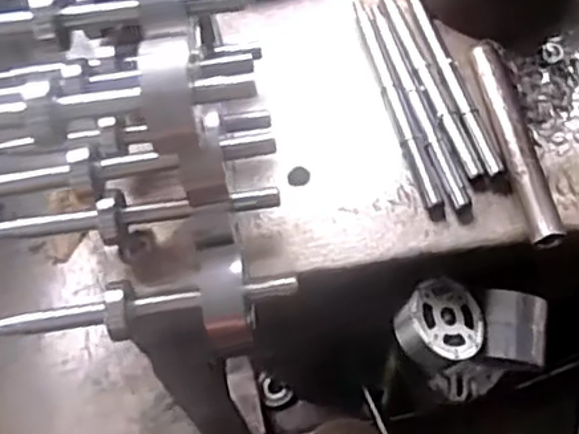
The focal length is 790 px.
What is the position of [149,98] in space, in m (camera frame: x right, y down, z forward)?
(-0.058, -0.052, 0.344)

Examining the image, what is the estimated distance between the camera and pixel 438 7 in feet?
1.749

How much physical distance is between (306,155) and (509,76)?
14.6 centimetres

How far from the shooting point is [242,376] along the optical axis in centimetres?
85.6

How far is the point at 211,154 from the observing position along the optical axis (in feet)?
1.278

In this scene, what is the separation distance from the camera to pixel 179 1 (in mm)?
368

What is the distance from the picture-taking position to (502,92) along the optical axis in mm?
484

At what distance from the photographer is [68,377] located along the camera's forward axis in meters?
0.906

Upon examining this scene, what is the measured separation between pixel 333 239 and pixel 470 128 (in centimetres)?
11.1

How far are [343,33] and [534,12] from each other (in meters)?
0.138

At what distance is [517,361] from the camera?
49.0 cm

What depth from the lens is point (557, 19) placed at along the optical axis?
0.532m

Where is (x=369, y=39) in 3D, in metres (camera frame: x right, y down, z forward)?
(0.056, -0.121, 0.522)

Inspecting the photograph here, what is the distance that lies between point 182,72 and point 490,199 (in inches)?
8.61

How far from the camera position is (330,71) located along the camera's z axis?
52.4 centimetres

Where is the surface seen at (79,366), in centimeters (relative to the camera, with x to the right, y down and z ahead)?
(-21.6, 15.3, 91.0)

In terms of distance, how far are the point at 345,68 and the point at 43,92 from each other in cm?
22.3

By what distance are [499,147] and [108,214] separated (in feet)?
0.758
